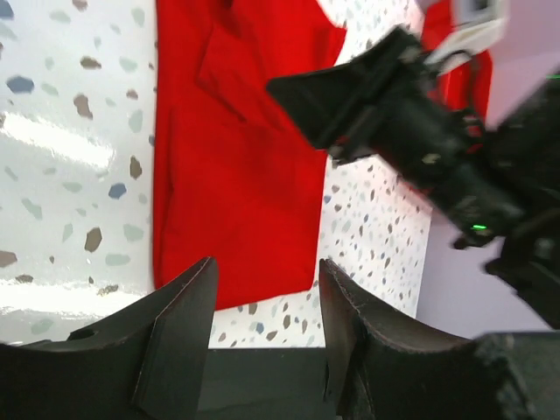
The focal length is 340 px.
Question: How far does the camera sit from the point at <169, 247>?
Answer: Around 32.1 centimeters.

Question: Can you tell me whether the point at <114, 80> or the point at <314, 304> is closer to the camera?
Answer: The point at <114, 80>.

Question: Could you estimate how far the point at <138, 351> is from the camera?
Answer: Around 6.7 centimeters.

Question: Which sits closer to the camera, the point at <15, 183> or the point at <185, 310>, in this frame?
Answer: The point at <185, 310>.

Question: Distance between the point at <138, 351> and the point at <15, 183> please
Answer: Around 24.6 centimeters.

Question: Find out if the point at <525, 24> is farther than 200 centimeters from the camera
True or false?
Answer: False.

